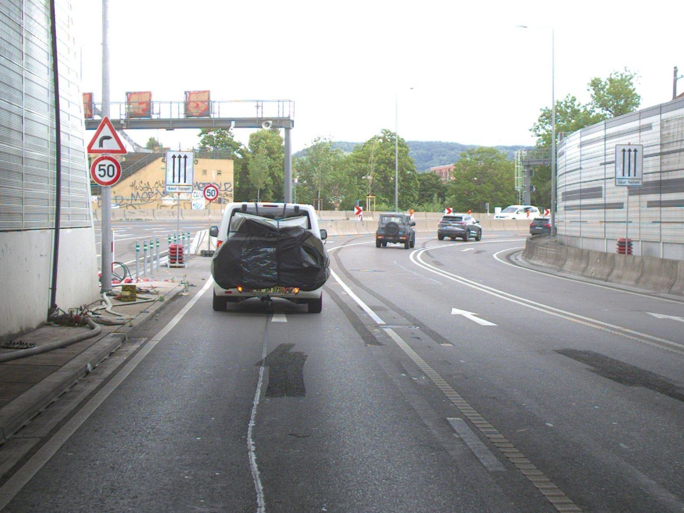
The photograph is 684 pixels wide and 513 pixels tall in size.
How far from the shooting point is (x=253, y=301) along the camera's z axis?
24.3 m

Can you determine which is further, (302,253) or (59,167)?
(302,253)

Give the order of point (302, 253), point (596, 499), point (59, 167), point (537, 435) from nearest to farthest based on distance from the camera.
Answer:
point (596, 499) → point (537, 435) → point (59, 167) → point (302, 253)

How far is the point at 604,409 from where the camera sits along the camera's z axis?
1271 centimetres

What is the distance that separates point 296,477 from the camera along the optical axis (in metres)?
9.20

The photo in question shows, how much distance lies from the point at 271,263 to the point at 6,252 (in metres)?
6.96

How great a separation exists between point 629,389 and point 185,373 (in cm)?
439

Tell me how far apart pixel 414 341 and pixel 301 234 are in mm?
4251

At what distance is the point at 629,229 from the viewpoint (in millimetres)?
49466

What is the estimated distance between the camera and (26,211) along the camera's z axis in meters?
18.1

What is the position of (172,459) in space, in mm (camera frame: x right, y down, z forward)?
(-1098, 1307, 9721)

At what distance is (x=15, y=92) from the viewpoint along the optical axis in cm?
1743

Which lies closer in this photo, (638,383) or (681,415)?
(681,415)

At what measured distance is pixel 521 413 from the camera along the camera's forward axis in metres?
12.3

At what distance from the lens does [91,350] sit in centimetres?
1690

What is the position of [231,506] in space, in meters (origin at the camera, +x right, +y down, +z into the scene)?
(-0.60, 1.36, 8.20)

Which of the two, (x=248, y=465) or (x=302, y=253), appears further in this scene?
(x=302, y=253)

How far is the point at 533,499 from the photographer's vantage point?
858 cm

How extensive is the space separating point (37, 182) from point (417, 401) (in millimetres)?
7701

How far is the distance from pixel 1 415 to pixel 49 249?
859 centimetres

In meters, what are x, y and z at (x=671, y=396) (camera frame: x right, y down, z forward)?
(3.00, 1.27, 13.66)

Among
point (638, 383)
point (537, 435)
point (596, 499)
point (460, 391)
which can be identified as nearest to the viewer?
point (596, 499)

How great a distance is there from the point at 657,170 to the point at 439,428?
1352 inches
